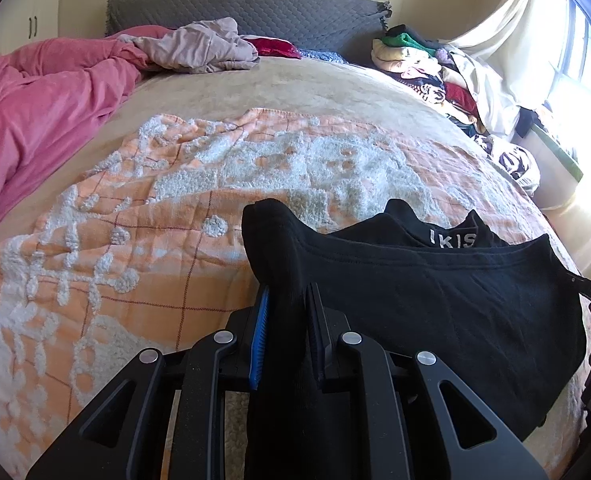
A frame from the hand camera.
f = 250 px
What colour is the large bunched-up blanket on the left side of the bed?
It is pink.

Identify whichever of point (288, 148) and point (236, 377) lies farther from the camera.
point (288, 148)

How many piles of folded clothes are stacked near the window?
There is one pile.

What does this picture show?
A black gripper is holding a dark garment over a bed with a patterned cover, with other fabrics and a pile of clothes further back.

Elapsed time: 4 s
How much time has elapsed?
4 s have elapsed.

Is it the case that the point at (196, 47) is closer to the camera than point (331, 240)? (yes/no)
No

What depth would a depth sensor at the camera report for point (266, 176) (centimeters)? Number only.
25.2

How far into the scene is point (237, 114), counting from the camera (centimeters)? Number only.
40.1

